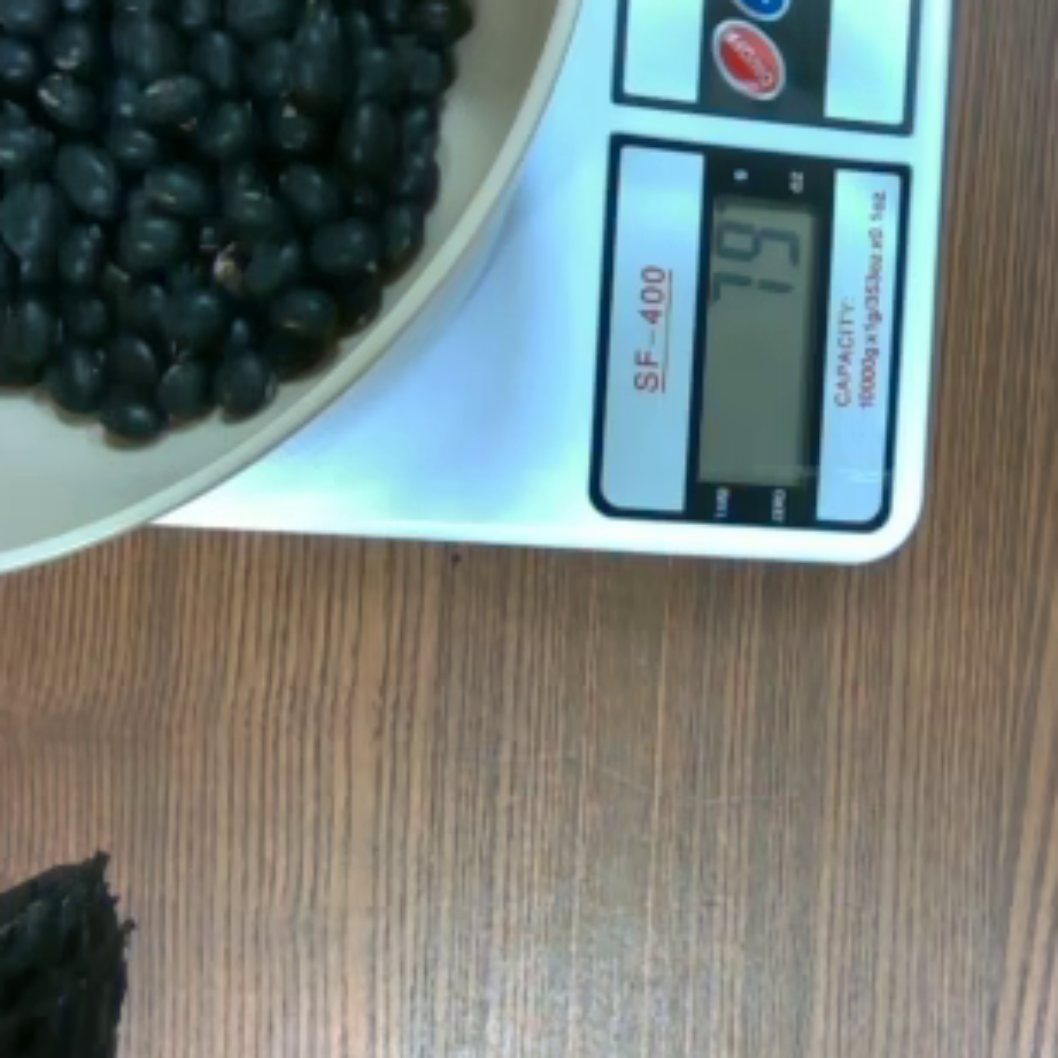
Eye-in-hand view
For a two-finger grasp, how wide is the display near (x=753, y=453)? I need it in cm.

1.9cm

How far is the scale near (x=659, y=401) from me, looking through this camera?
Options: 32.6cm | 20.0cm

20.0cm

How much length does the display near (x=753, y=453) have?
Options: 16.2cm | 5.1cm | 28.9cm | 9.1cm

5.1cm

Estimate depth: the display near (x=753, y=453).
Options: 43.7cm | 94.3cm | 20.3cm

20.3cm

